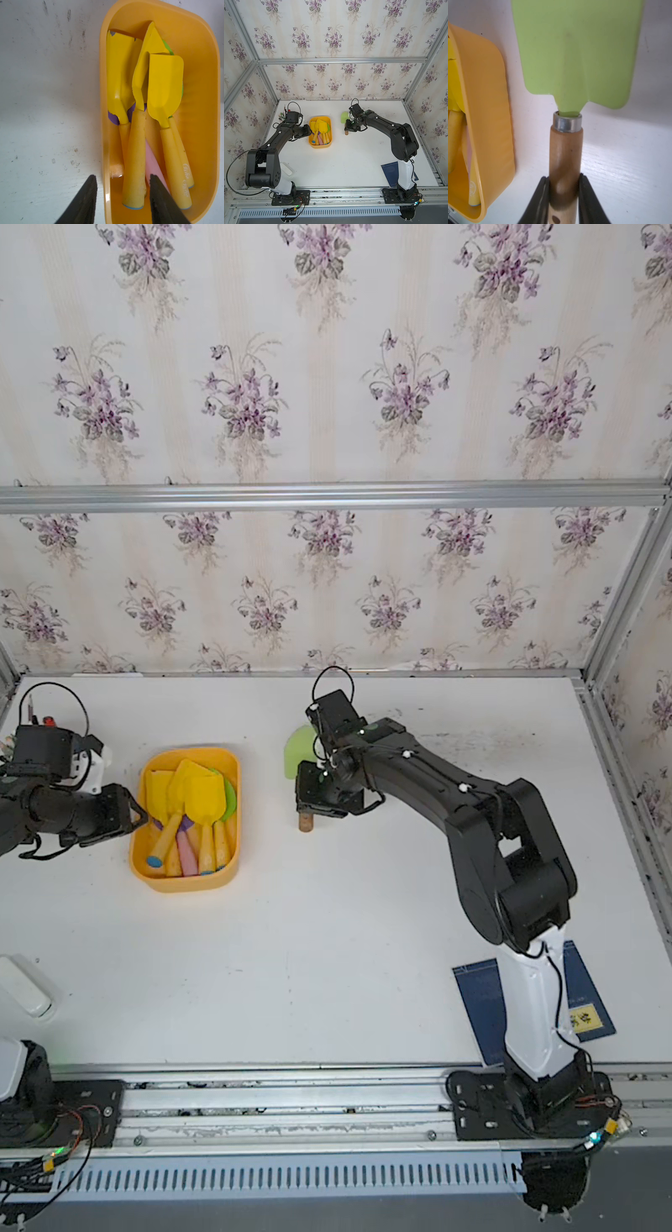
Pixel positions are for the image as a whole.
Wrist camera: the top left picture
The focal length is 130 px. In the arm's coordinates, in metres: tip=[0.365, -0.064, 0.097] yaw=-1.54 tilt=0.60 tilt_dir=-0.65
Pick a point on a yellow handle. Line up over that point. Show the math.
Yellow handle: pixel (134, 165)
Going straight down, the gripper lands at: (100, 148)
Offset right in the image ≈ 0.029 m
Offset up in the image ≈ -0.009 m
Image right, in the arm's axes = (cos(yaw), sin(yaw)) = (cos(-1.54), sin(-1.54)) = (0.031, -1.000)
Image up, in the arm's axes = (-sin(yaw), cos(yaw)) = (1.000, 0.031)
Move = offset right × image right + offset up × image up = 0.029 × (0.031, -1.000) + (-0.009) × (1.000, 0.031) = (-0.008, -0.029) m
New position = tip + move = (0.365, -0.064) + (-0.008, -0.029) = (0.357, -0.093) m
Distance to move = √((-0.008)² + (-0.029)²) = 0.030 m
Lined up before the move (within 0.02 m)? 0.030 ≥ 0.02, so no
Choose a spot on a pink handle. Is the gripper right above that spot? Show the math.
Pink handle: pixel (151, 163)
Going straight down, the gripper lands at: (100, 148)
Offset right in the image ≈ 0.063 m
Offset up in the image ≈ -0.018 m
Image right, in the arm's axes = (cos(yaw), sin(yaw)) = (cos(-1.54), sin(-1.54)) = (0.031, -1.000)
Image up, in the arm's axes = (-sin(yaw), cos(yaw)) = (1.000, 0.031)
Move = offset right × image right + offset up × image up = 0.063 × (0.031, -1.000) + (-0.018) × (1.000, 0.031) = (-0.016, -0.064) m
New position = tip + move = (0.365, -0.064) + (-0.016, -0.064) = (0.349, -0.128) m
Distance to move = √((-0.016)² + (-0.064)²) = 0.066 m
Lined up (within 0.02 m)? 0.066 ≥ 0.02, so no
